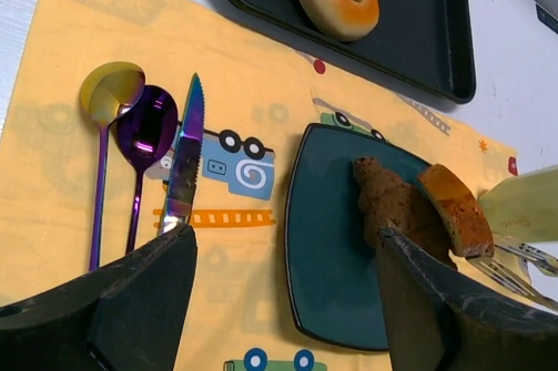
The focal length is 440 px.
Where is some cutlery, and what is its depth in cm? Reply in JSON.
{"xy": [146, 127], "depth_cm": 28.3}
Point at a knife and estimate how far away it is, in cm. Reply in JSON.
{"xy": [186, 160], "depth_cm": 31.2}
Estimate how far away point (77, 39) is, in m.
0.288
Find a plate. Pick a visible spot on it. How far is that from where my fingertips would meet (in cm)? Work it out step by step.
Where the fingertips would meet: pixel (284, 236), depth ≈ 14.9 cm
Plate: pixel (332, 268), depth ≈ 34.9 cm
Forward = object depth - fingertip depth = 34.9 - 14.9 = 20.0 cm
Right of the fingertips ≈ 3.1 cm
Down from the fingertips ≈ 4.9 cm
Distance = sqrt(forward^2 + right^2 + down^2) = sqrt(20.0^2 + 3.1^2 + 4.9^2) = 20.8 cm
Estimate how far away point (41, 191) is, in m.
0.258
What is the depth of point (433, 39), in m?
0.534
